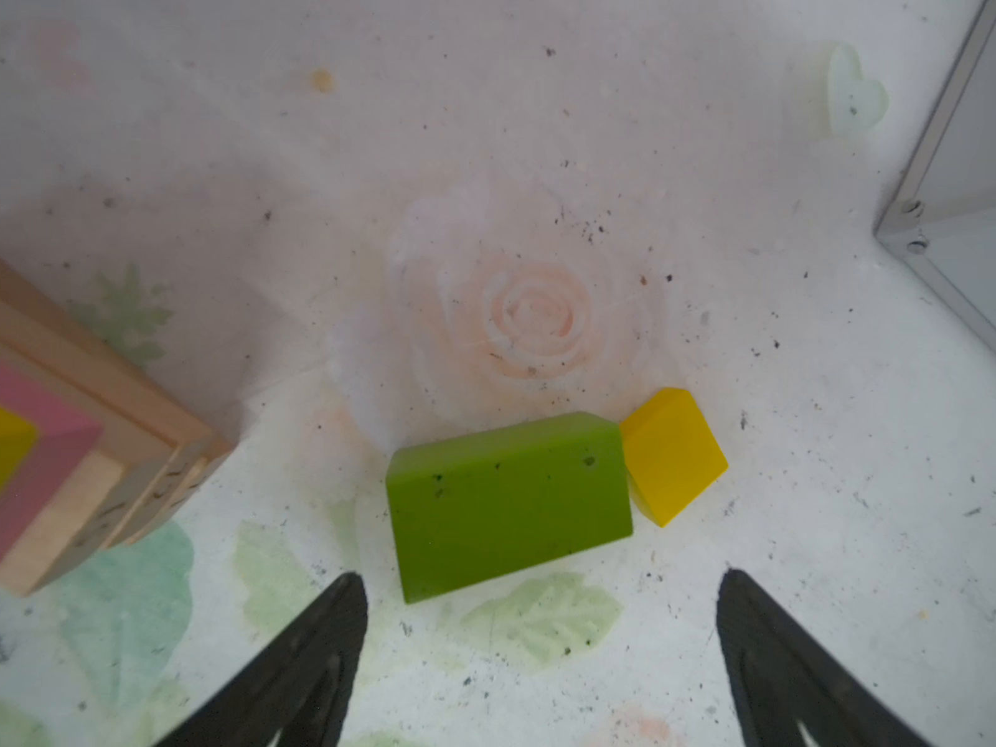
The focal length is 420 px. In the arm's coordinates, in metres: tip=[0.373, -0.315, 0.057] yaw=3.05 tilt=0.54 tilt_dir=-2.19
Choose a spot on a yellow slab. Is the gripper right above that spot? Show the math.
Yellow slab: pixel (677, 462)
Where the gripper would land: (523, 572)
Offset right in the image ≈ 0.054 m
Offset up in the image ≈ 0.020 m
Image right, in the arm's axes = (cos(yaw), sin(yaw)) = (cos(3.05), sin(3.05)) = (-0.996, 0.091)
Image up, in the arm's axes = (-sin(yaw), cos(yaw)) = (-0.091, -0.996)
Move = offset right × image right + offset up × image up = 0.054 × (-0.996, 0.091) + 0.020 × (-0.091, -0.996) = (-0.056, -0.015) m
Goal = tip + move = (0.373, -0.315) + (-0.056, -0.015) = (0.317, -0.330) m
Distance to move = √((-0.056)² + (-0.015)²) = 0.058 m
Lined up (within 0.02 m)? 0.058 ≥ 0.02, so no
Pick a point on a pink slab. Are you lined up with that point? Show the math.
Pink slab: pixel (71, 431)
Where the gripper would land: (523, 572)
Offset right in the image ≈ -0.076 m
Offset up in the image ≈ 0.041 m
Image right, in the arm's axes = (cos(yaw), sin(yaw)) = (cos(3.05), sin(3.05)) = (-0.996, 0.091)
Image up, in the arm's axes = (-sin(yaw), cos(yaw)) = (-0.091, -0.996)
Move = offset right × image right + offset up × image up = -0.076 × (-0.996, 0.091) + 0.041 × (-0.091, -0.996) = (0.072, -0.048) m
Goal = tip + move = (0.373, -0.315) + (0.072, -0.048) = (0.445, -0.363) m
Distance to move = √(0.072² + (-0.048)²) = 0.087 m
Lined up (within 0.02 m)? 0.087 ≥ 0.02, so no
